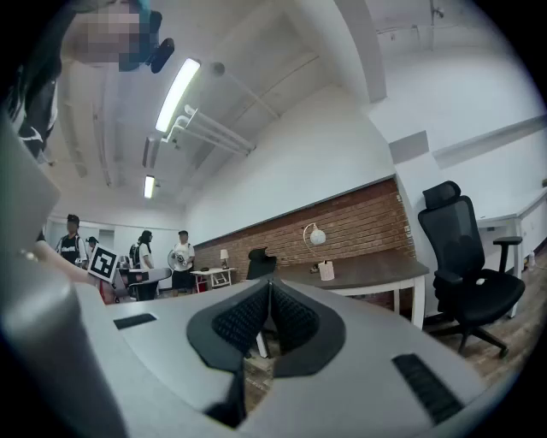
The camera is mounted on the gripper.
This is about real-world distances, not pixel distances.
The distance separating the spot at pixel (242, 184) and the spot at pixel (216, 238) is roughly 1.3 m.
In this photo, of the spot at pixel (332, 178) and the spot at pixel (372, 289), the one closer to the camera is the spot at pixel (372, 289).
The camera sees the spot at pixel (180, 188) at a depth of 3.5 m.
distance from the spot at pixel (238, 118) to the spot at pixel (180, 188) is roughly 2.9 m
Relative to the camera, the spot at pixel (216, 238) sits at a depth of 2.7 m.
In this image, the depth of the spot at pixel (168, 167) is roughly 2.5 m.
